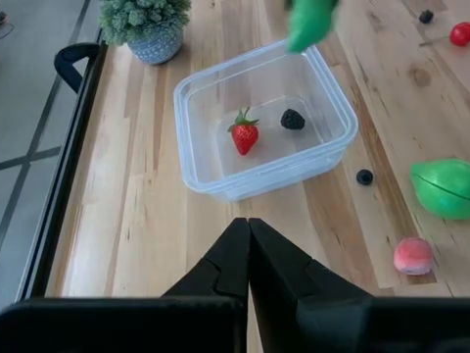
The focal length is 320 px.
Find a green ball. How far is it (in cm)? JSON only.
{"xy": [448, 188], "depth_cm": 24.2}
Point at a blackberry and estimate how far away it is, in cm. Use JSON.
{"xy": [293, 120], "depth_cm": 35.9}
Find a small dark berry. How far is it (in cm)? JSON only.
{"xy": [365, 176], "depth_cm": 30.9}
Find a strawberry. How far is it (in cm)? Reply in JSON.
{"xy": [244, 132], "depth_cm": 35.9}
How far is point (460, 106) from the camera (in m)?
0.316
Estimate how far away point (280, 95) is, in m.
0.404
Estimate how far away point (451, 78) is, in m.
0.335
